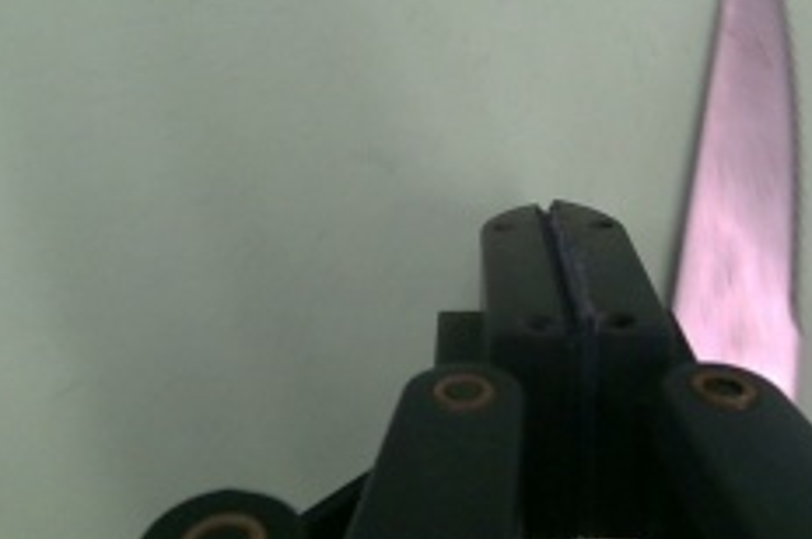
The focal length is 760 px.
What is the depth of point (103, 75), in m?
0.139
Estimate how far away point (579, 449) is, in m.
0.077
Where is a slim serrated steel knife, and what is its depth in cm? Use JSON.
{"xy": [736, 267], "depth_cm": 11.9}
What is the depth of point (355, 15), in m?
0.134
